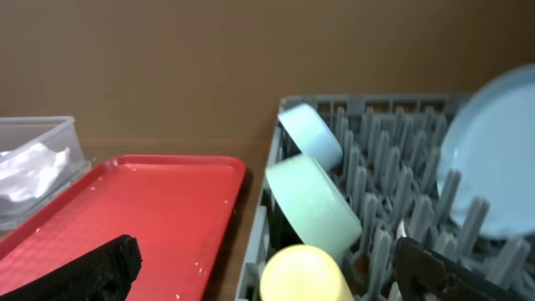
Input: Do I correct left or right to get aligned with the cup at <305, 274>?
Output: right
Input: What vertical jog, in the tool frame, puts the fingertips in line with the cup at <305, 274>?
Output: 0.083 m down
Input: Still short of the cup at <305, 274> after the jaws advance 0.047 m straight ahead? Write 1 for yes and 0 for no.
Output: 1
